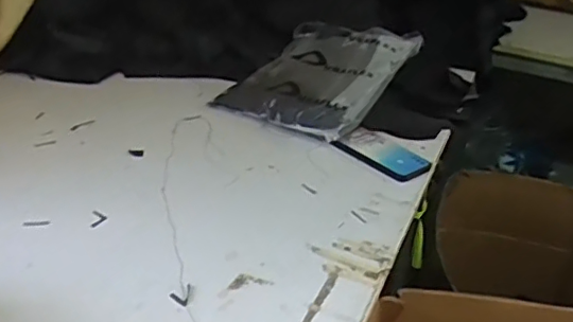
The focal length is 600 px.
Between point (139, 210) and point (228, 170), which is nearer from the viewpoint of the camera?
point (139, 210)

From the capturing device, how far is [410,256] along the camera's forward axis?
1.236 m

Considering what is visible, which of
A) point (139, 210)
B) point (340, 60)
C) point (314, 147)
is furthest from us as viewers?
point (340, 60)

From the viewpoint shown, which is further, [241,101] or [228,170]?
[241,101]

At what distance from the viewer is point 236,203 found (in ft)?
2.669

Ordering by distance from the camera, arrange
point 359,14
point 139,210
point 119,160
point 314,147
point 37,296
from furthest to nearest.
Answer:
point 359,14, point 314,147, point 119,160, point 139,210, point 37,296

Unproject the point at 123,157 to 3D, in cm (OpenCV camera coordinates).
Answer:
(-23.9, -0.5, 88.8)

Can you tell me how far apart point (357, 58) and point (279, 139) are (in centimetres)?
25.1

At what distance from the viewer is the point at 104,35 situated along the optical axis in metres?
1.161

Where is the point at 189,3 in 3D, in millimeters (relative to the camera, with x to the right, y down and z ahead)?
(-208, -338, 1297)

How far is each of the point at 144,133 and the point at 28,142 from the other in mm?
171

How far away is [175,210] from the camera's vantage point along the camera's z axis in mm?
784

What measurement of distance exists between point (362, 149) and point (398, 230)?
202 millimetres

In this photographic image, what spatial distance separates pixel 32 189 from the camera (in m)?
0.799

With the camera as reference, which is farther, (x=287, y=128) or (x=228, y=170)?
(x=287, y=128)

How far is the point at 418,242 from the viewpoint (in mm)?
1215

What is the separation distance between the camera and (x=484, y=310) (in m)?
0.926

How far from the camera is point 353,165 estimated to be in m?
0.941

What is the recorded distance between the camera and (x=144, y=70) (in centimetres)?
116.6

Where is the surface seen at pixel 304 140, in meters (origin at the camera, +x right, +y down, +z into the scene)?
(0.028, -0.033, 0.978)

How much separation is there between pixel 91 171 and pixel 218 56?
41.0cm

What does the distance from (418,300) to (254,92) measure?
17.42 inches

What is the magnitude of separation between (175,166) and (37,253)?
0.245 meters
